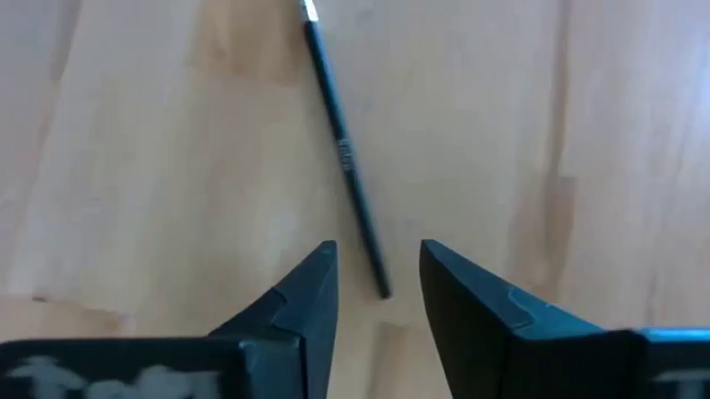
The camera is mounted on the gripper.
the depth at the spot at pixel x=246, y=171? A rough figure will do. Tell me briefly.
Roughly 134 mm.
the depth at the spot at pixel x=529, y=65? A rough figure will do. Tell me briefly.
Roughly 143 mm.
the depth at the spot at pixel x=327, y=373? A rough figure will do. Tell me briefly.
Roughly 86 mm.
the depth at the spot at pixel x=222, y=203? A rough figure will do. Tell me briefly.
Roughly 133 mm.
